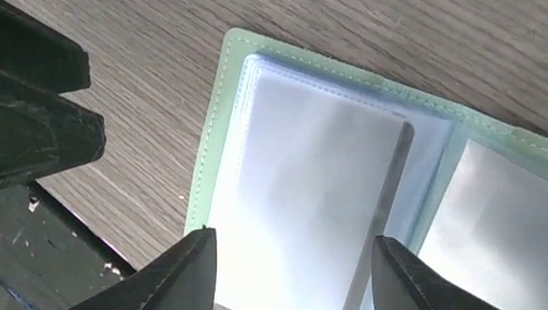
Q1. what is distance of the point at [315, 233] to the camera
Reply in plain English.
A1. Seen from the camera, the point at [315, 233] lies at a depth of 7.0 inches.

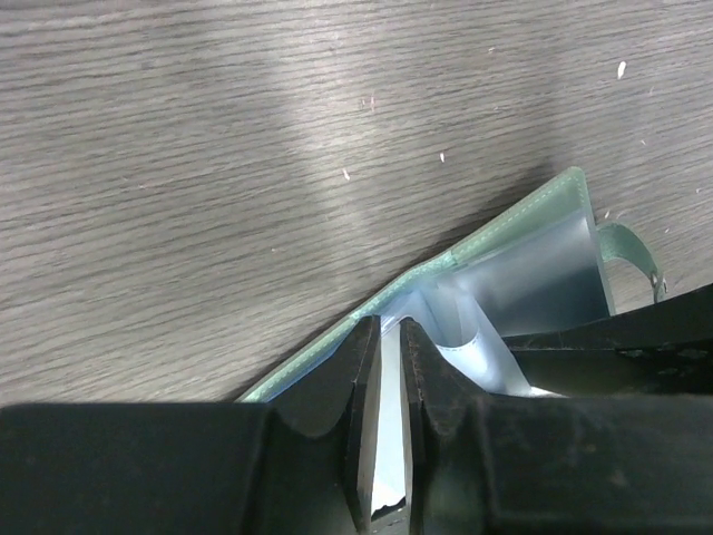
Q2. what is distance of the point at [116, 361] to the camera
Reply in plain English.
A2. Seen from the camera, the point at [116, 361] lies at a depth of 6.0 inches.

